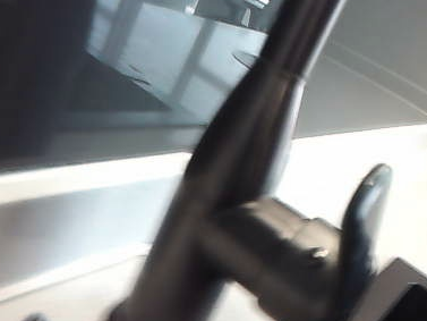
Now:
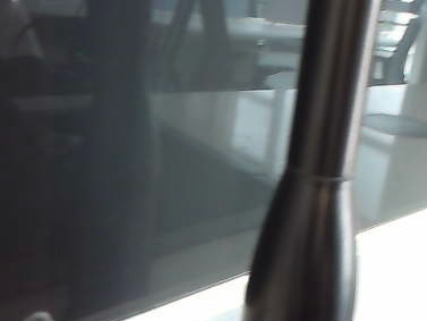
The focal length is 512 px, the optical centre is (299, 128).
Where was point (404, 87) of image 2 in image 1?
hidden
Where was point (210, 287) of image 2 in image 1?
[119, 157]
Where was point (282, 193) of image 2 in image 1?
[247, 78]
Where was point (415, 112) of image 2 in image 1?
hidden
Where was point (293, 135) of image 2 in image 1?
[269, 32]
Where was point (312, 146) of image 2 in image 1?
[284, 45]
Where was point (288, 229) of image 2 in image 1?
[246, 108]
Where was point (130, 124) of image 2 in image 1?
out of view
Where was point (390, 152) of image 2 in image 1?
hidden
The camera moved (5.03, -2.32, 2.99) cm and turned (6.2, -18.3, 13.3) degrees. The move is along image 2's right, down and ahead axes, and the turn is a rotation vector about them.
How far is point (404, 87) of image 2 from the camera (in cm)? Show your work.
Same point in image 1: hidden, so can't triangulate
Estimated depth: about 37.4 cm
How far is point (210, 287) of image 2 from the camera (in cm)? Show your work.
Same point in image 1: (119, 157)
Lens distortion: small
Corrected for the turn = (119, 157) rotated by (-6.2, 18.3, -13.3) degrees = (304, 231)
Shift in x = 304 - 210 = 94 px
Pixels from centre = 304 - 299 = 5 px
Depth = (focal length * move right - pixels from centre * move ahead) / shift = (512 * 5.03 - 5 * 2.99) / 94 = (2575.36 - 14.95) / 94 = 2560.41 / 94 = 27.2 cm
